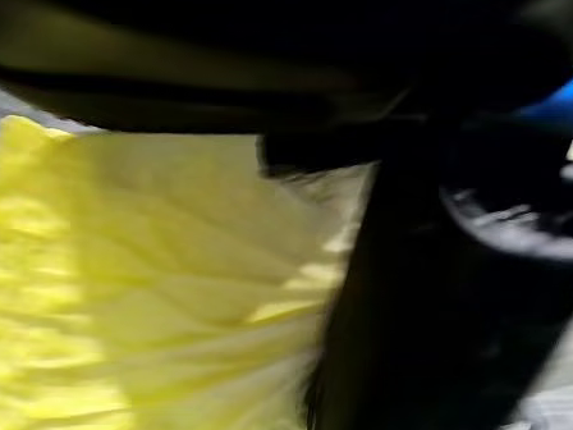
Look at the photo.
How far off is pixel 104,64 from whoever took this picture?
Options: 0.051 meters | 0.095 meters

0.051 meters

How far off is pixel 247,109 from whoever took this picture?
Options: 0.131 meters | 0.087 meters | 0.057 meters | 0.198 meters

0.057 meters

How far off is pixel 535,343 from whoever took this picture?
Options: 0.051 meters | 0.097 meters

0.051 meters

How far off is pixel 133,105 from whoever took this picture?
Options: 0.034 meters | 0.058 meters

0.058 meters

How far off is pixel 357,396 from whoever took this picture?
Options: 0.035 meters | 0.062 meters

0.062 meters

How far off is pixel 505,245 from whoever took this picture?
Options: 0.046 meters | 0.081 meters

0.046 meters

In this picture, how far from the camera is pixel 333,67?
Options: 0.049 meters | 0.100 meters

0.049 meters

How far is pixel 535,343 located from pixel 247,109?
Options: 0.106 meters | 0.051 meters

0.051 meters

